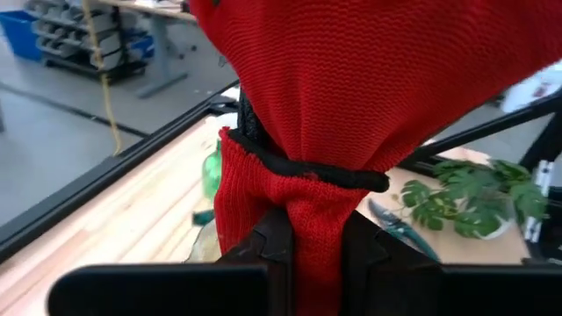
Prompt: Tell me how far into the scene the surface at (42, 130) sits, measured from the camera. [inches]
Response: 80.7 in.

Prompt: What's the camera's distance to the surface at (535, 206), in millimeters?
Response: 412 mm from the camera.

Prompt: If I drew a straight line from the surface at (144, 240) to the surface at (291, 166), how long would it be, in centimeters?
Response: About 42.0 cm apart.

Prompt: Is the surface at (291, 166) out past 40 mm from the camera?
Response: Yes.

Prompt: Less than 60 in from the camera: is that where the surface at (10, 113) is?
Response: No.

